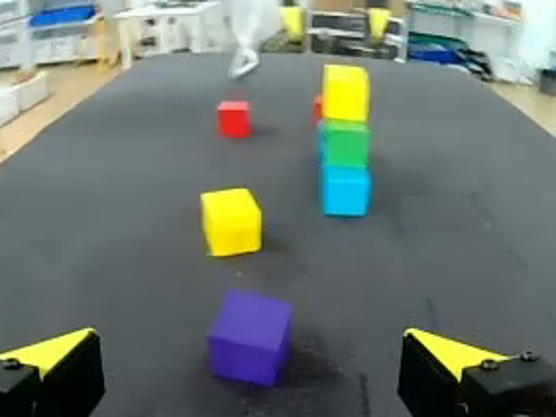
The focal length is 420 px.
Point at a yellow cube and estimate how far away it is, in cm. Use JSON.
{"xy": [228, 213], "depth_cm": 25.2}
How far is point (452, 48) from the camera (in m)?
4.036
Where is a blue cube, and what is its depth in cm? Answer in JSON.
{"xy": [346, 185], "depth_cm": 29.5}
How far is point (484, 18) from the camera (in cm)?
402.5
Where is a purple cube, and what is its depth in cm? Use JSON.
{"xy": [250, 327], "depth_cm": 17.0}
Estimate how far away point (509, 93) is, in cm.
373.1
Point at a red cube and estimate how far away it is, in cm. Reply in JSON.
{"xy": [234, 111], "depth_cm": 42.5}
